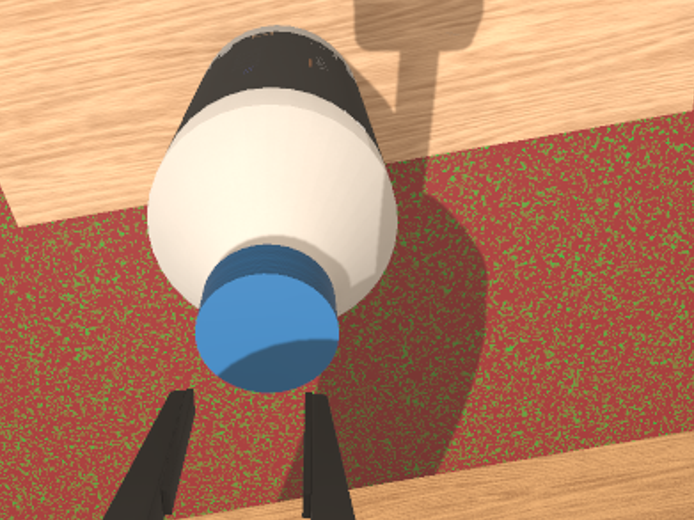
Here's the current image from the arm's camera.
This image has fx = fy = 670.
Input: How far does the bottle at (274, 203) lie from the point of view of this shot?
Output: Roughly 15.4 centimeters.
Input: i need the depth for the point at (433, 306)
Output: Roughly 34.6 centimeters.
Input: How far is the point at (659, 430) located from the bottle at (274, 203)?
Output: Roughly 33.5 centimeters.
